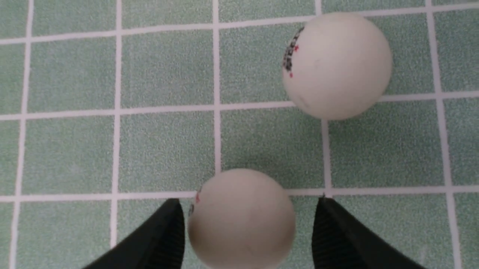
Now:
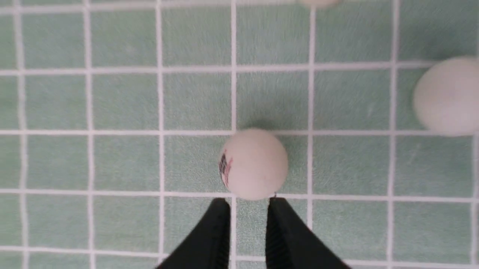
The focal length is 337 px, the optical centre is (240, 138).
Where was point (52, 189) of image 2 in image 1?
out of view
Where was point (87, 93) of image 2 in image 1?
[14, 236]
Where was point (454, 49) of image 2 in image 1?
out of view
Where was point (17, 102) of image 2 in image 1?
out of view
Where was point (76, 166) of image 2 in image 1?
out of view
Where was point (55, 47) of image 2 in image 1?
out of view
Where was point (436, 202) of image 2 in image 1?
out of view
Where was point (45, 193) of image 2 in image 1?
out of view
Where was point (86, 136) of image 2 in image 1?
out of view
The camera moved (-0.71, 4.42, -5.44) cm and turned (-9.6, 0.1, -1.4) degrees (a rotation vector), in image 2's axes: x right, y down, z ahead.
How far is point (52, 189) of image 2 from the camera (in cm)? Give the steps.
In image 1: out of view, so can't triangulate
Estimated depth: about 21.9 cm
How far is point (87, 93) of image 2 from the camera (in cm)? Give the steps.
In image 1: (14, 236)
Lens distortion: small
With the camera's turn undone = (14, 236) rotated by (9.6, -0.1, 1.4) degrees = (19, 172)
Shift in y = 172 - 93 = 79 px
Pixels from centre = 172 - 138 = 34 px
Depth = (focal length * move down - pixels from centre * move ahead) / shift = (337 * 4.42 - 34 * (-5.44)) / 79 = (1489.54 - (-184.96)) / 79 = 1674.5 / 79 = 21.2 cm
